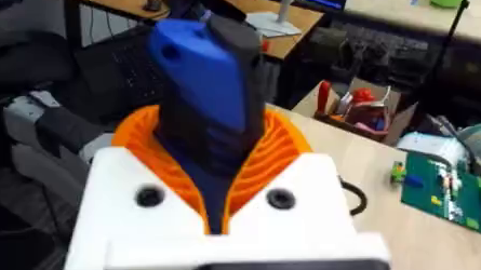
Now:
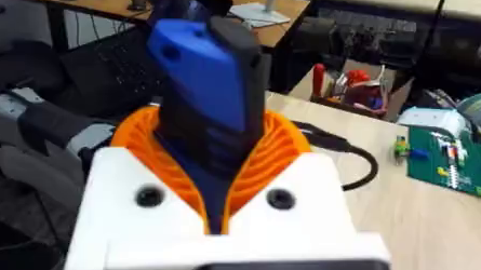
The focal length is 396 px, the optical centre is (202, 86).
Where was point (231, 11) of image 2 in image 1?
[246, 20]
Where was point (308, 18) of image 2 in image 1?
[320, 29]
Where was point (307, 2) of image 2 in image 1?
[320, 15]
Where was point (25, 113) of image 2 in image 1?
[42, 117]
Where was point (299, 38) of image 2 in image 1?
[310, 47]
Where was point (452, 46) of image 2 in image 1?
[463, 68]
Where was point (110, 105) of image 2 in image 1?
[119, 106]
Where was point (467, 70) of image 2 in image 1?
[475, 95]
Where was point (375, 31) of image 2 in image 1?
[386, 47]
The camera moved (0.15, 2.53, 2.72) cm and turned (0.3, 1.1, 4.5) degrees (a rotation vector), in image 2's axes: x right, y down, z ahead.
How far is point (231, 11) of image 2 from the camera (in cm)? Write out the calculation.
In image 1: (246, 20)
Lens distortion: small
With the camera's turn undone = (246, 20) rotated by (-0.3, -1.1, -4.5) degrees = (233, 19)
Shift in y = 19 - 11 = 8 px, too small to triangulate
Depth by eye ≈ 167.9 cm
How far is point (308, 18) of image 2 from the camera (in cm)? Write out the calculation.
In image 1: (320, 29)
Lens distortion: small
With the camera's turn undone = (320, 29) rotated by (-0.3, -1.1, -4.5) degrees = (307, 23)
Shift in y = 23 - 18 = 5 px, too small to triangulate
Depth by eye ≈ 290.3 cm
